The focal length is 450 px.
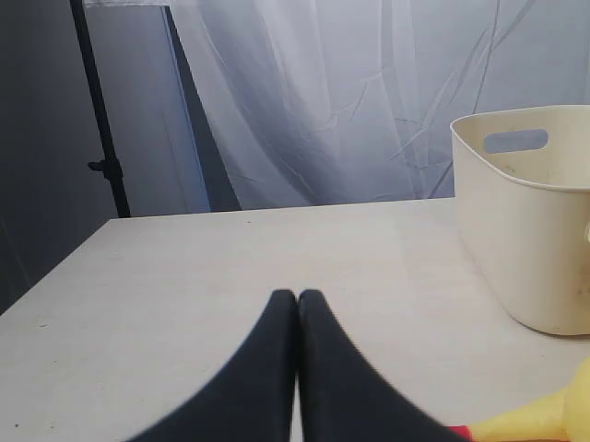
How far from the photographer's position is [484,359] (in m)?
0.394

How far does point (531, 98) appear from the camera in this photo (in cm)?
84.3

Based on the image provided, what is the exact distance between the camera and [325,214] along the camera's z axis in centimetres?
71.0

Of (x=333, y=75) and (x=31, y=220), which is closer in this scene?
(x=333, y=75)

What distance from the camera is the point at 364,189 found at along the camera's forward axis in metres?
0.939

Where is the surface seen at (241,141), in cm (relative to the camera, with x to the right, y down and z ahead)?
(-10.9, -12.4, 94.6)

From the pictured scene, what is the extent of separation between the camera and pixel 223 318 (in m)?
0.493

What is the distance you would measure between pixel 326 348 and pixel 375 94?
0.830 meters

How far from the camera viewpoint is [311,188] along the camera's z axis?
957mm

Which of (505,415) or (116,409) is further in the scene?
(116,409)

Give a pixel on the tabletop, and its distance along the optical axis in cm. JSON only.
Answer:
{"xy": [231, 267], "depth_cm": 58.9}

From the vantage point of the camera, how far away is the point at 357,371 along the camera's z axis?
0.257 ft

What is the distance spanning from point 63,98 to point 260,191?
517 millimetres

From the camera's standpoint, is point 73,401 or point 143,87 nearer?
point 73,401

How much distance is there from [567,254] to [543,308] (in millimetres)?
59

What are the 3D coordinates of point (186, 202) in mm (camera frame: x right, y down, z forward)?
(-252, 4, 1074)

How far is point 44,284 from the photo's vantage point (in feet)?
1.990

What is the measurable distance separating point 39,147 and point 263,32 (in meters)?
0.630
